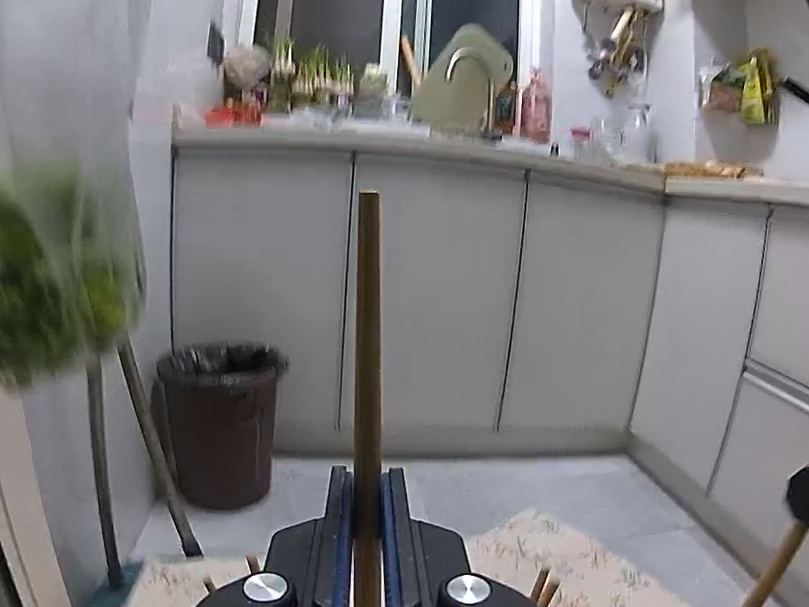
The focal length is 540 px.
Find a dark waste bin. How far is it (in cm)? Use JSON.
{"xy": [218, 387], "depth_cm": 96.7}
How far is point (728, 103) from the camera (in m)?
1.29
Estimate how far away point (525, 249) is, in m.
1.22
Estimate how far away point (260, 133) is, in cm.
107.0
